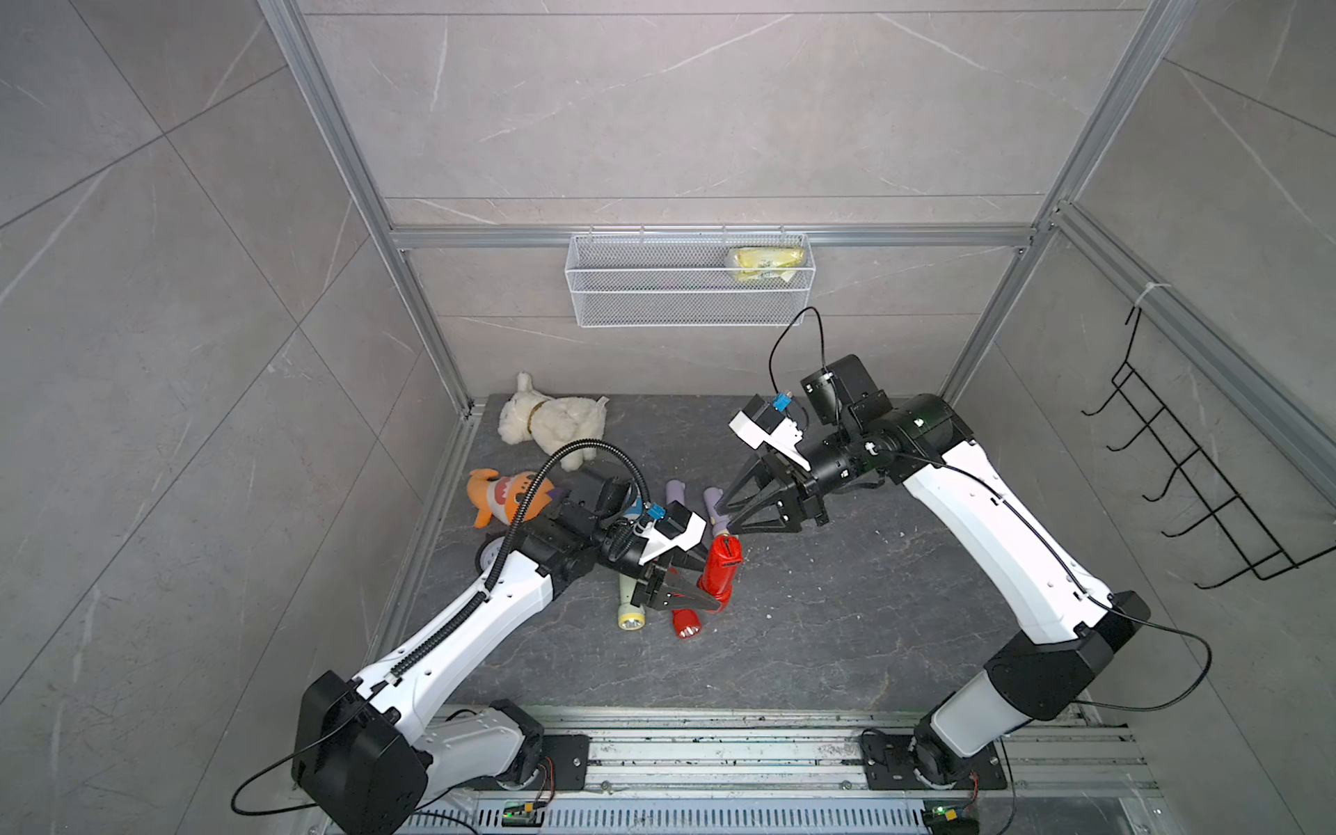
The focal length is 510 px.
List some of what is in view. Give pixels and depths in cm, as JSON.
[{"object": "yellow item in basket", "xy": [755, 262], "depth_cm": 86.4}]
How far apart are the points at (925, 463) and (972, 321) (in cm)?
81.7
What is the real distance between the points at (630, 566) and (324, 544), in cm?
53.8
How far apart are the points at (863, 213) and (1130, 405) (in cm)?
52.4
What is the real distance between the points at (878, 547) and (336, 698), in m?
0.871
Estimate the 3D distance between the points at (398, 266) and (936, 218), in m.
1.005
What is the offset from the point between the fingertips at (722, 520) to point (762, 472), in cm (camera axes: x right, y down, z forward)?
4.6, -5.3, 1.2
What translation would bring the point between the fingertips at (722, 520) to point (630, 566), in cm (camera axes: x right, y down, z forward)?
-10.7, 6.0, 3.9
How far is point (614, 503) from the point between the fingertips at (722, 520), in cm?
13.2
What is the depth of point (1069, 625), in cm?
41.4
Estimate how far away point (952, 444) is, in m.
0.476
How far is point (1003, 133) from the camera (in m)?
0.822
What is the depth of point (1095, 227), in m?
0.819
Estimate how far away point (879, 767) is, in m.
0.742
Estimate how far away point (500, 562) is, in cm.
52.1
